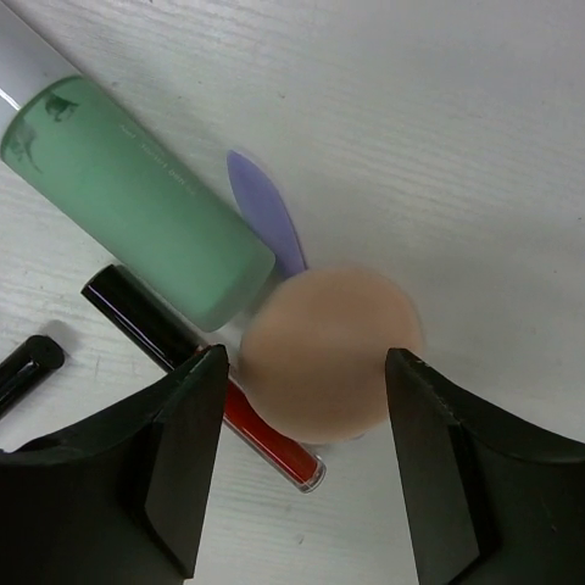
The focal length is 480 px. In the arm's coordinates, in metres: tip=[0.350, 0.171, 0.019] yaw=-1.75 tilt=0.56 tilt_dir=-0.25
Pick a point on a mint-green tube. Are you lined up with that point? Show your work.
Mint-green tube: pixel (73, 145)
Going straight down, the gripper lands at: (304, 357)
Gap right in the picture ≈ -0.055 m
Gap up in the picture ≈ 0.063 m
Picture right, in the arm's axes = (cos(yaw), sin(yaw)) = (cos(-1.75), sin(-1.75)) = (-0.178, -0.984)
Picture up, in the arm's axes = (-sin(yaw), cos(yaw)) = (0.984, -0.178)
Move = gap right · picture right + gap up · picture up = -0.055 · (-0.178, -0.984) + 0.063 · (0.984, -0.178) = (0.072, 0.043) m
New position = tip + move = (0.350, 0.171) + (0.072, 0.043) = (0.422, 0.214) m
Length of the move = √(0.072² + 0.043²) = 0.084 m
Lined up (within 0.02 m)? 0.084 ≥ 0.02, so no
